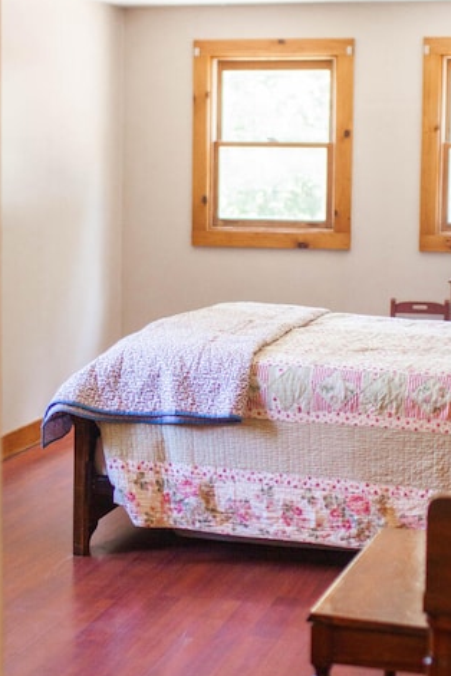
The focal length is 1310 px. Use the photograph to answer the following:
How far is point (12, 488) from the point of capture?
596cm

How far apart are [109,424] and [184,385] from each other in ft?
1.08

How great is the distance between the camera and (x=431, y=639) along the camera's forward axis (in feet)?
7.80

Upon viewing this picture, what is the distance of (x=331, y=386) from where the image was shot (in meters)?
4.67

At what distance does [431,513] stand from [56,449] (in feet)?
15.7

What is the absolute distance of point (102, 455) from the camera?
4959 mm

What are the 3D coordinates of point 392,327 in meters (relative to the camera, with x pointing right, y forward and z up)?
(0.72, 5.64, 0.04)

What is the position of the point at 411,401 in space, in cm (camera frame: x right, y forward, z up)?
(65, 458, -22)

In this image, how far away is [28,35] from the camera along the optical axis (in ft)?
21.8

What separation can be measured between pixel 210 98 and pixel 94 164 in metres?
0.83

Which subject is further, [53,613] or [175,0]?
[175,0]

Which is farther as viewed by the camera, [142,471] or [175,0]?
[175,0]

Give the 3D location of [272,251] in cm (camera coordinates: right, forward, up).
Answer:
(28, 781, 51)

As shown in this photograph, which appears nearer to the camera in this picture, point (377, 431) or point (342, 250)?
point (377, 431)

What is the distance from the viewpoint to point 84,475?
491cm

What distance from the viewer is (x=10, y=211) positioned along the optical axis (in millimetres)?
6584

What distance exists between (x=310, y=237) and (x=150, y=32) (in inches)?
63.1

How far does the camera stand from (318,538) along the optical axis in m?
4.76

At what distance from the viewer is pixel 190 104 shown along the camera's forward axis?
7.90m

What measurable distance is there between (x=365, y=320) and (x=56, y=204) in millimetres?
2101

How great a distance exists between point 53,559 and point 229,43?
3923mm
